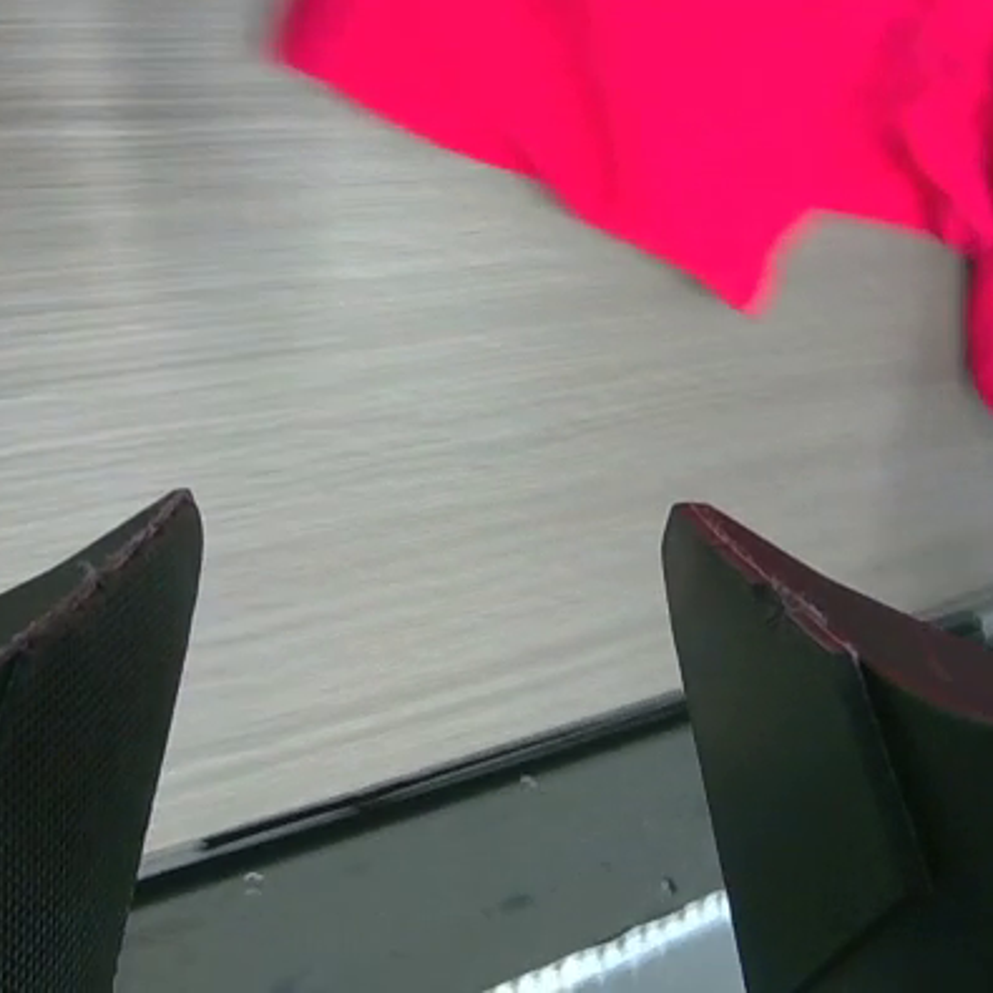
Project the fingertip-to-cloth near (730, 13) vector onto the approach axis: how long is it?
around 18.7 cm
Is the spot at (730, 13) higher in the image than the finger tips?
yes
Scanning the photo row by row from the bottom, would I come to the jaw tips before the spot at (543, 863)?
no
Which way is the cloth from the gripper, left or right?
right
